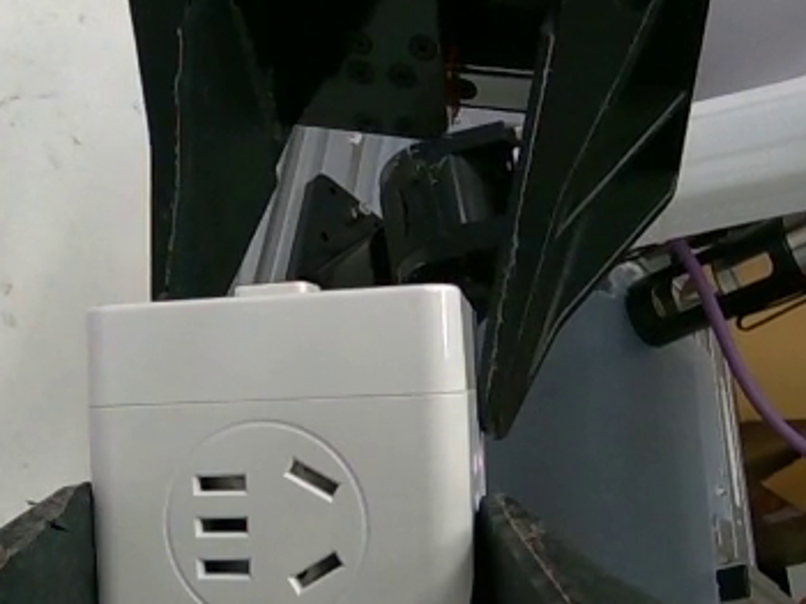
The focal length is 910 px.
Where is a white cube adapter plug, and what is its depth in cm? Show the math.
Position in the image: (286, 462)
Edges: (93, 484), (482, 484)
Apparent size = 482 - 93 = 389 px
Real size: about 5.9 cm
Distance = focal length * real size / apparent size = 910 * 5.9 / 389 = 13.8 cm
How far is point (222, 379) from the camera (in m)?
0.135
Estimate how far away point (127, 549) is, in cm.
13.9
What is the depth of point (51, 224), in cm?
42.8
